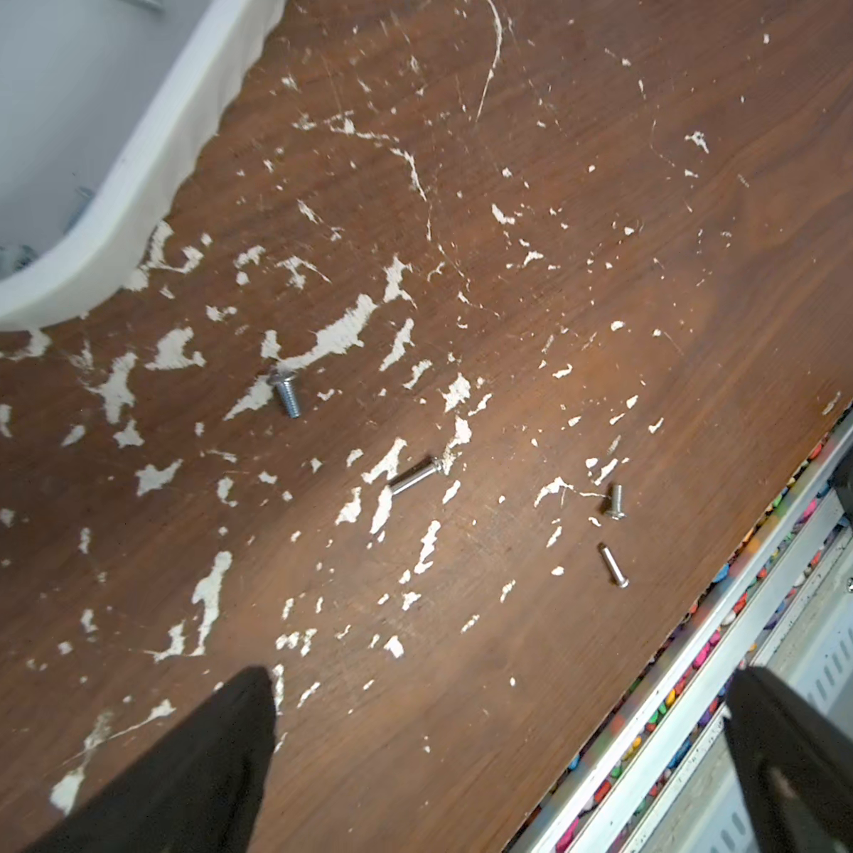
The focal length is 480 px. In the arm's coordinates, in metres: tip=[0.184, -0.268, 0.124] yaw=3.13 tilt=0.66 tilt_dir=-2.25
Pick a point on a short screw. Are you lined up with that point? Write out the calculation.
Short screw: pixel (283, 380)
Where the gripper would land if it went straight down: (376, 562)
Gap right in the picture ≈ -0.036 m
Gap up in the picture ≈ 0.067 m
Picture right, in the arm's axes = (cos(yaw), sin(yaw)) = (cos(3.13), sin(3.13)) = (-1.000, 0.012)
Picture up, in the arm's axes = (-sin(yaw), cos(yaw)) = (-0.012, -1.000)
Move = gap right · picture right + gap up · picture up = -0.036 · (-1.000, 0.012) + 0.067 · (-0.012, -1.000) = (0.035, -0.067) m
Goal = tip + move = (0.184, -0.268) + (0.035, -0.067) = (0.219, -0.335) m
Length of the move = √(0.035² + (-0.067)²) = 0.076 m
Lined up (within 0.02 m)? 0.076 ≥ 0.02, so no
